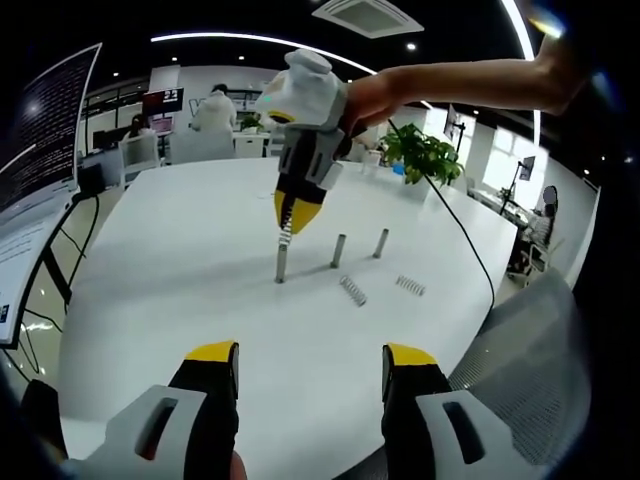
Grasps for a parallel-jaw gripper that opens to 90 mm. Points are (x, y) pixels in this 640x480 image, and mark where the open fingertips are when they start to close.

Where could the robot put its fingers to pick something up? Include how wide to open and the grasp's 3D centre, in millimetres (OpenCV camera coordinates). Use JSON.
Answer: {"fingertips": [[270, 255], [295, 257]], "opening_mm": 34, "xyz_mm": [-43, 9, 282]}

